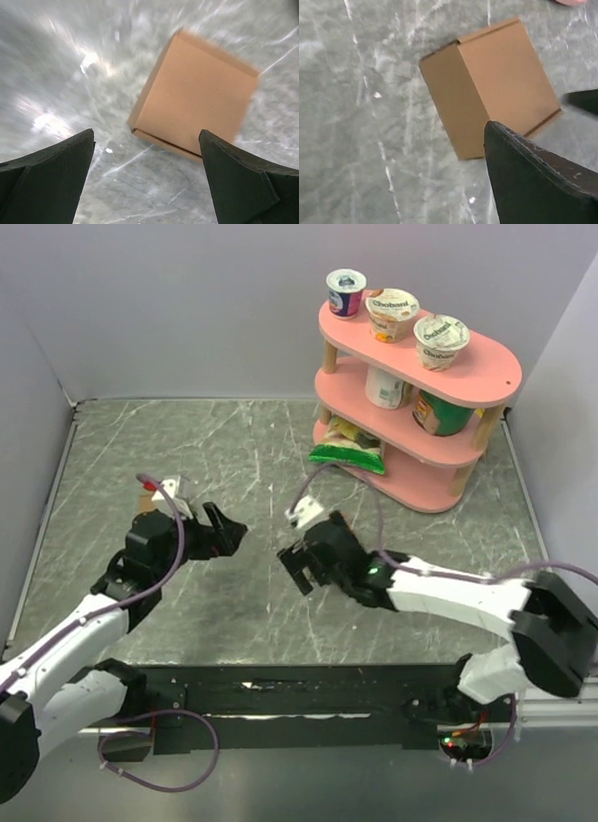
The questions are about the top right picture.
- Is the paper box located at (489, 87) positioned to the left or right of the gripper in this frame?
= right
- The paper box located at (489, 87) — how far ahead of the fingertips along the approach axis? Report lengths in cm. Just the number.
= 11.8
